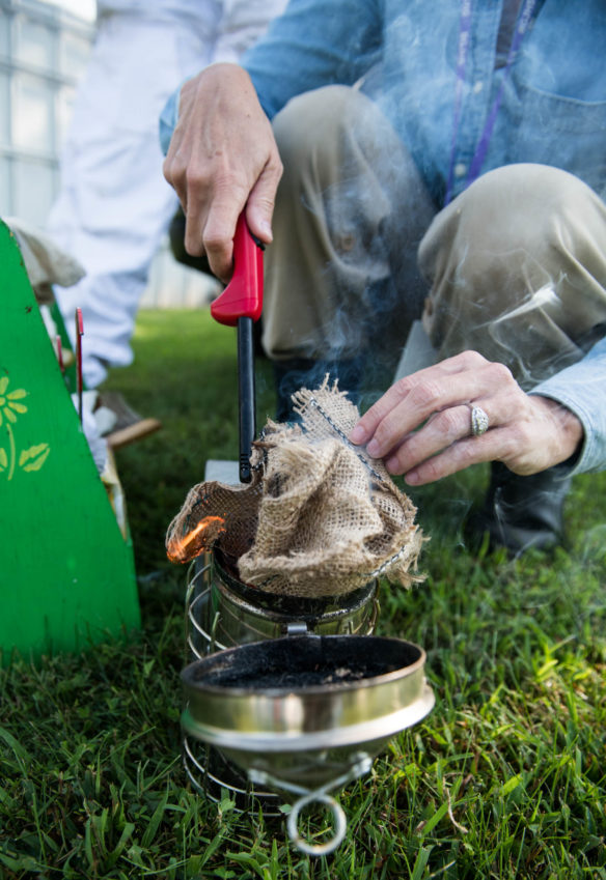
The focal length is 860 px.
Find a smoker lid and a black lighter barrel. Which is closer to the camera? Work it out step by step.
Smoker lid: at (306, 692), depth ≈ 36.8 cm
Black lighter barrel: at (246, 394), depth ≈ 53.5 cm
Depths: 36.8 < 53.5
Closer to the camera: smoker lid
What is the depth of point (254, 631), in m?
0.49
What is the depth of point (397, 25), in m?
0.70
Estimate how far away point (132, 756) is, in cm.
55.3
